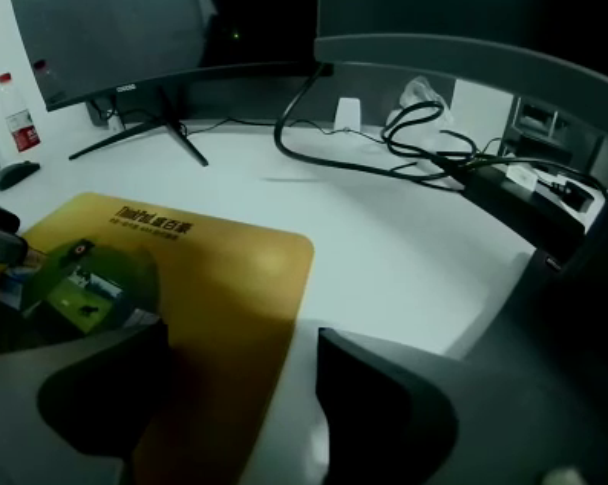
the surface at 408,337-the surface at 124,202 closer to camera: surface at 408,337
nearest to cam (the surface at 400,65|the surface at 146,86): surface at 400,65
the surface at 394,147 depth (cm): 31.1
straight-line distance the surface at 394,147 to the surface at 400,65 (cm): 23.6
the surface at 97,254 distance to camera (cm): 13.2
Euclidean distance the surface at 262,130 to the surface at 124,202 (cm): 26.0
